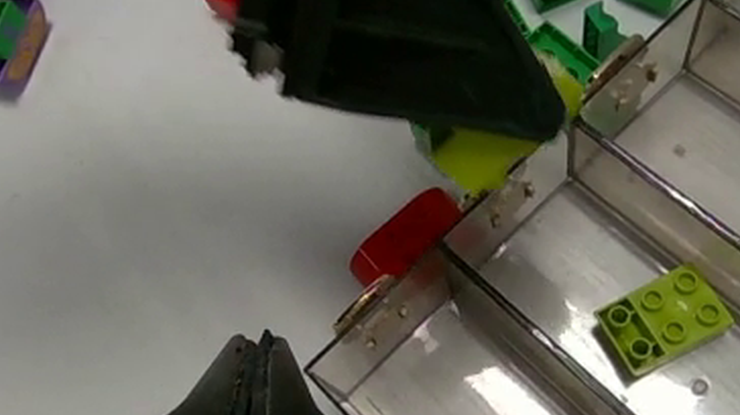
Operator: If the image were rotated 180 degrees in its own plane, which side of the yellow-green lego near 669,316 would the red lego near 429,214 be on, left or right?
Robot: right
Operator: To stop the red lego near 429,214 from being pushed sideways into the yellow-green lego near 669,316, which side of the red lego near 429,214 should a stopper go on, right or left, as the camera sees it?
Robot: right
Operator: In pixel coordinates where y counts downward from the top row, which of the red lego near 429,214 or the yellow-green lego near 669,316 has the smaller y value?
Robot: the red lego
